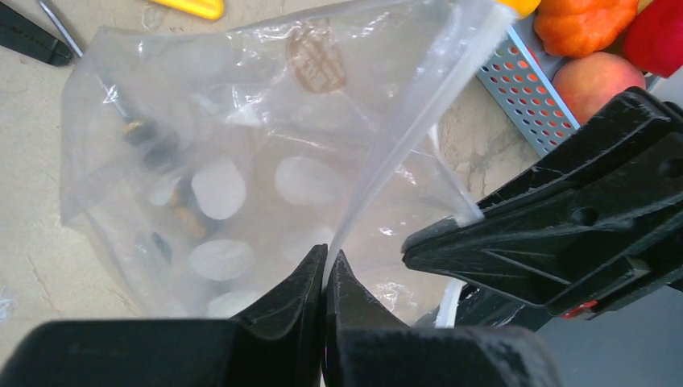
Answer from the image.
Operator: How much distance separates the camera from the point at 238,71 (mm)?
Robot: 269 mm
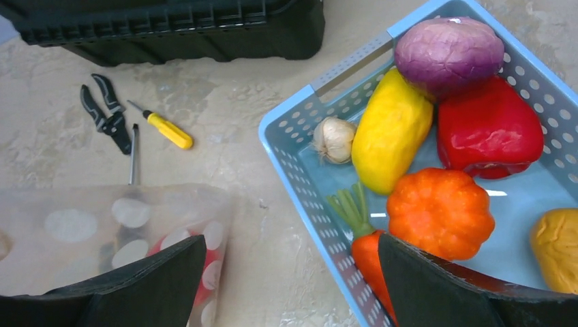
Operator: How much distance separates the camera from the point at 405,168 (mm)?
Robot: 274 mm
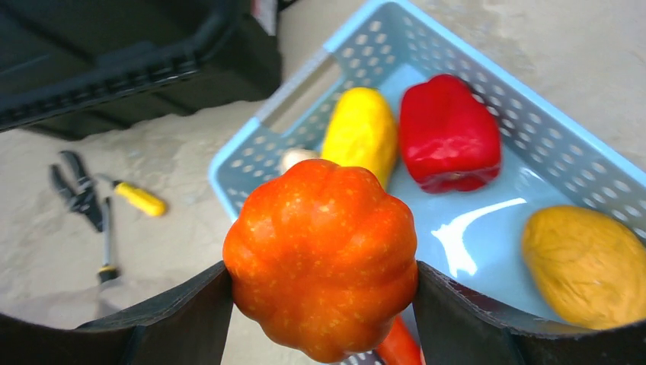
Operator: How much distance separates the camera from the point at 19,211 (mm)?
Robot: 528 mm
